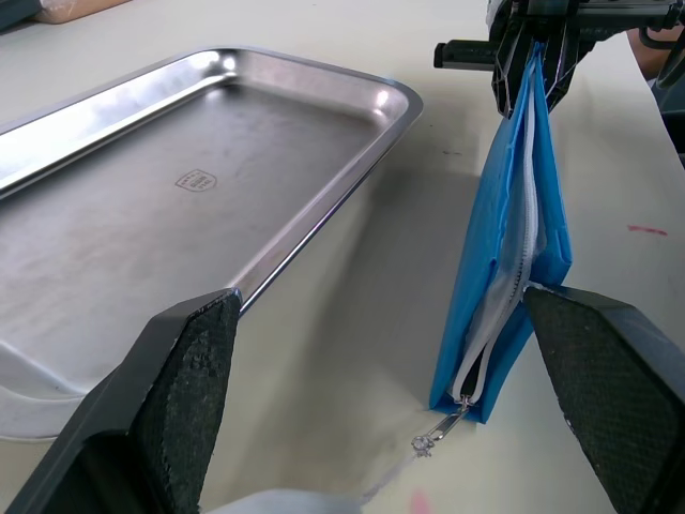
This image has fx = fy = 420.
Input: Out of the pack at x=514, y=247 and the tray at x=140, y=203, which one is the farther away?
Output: The tray.
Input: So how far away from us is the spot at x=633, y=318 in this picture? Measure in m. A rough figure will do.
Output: About 0.07 metres.
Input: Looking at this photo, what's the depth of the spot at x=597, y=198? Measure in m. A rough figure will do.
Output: About 0.26 metres.
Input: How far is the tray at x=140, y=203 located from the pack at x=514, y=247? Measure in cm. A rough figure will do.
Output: About 21 centimetres.
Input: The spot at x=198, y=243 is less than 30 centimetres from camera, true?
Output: Yep.
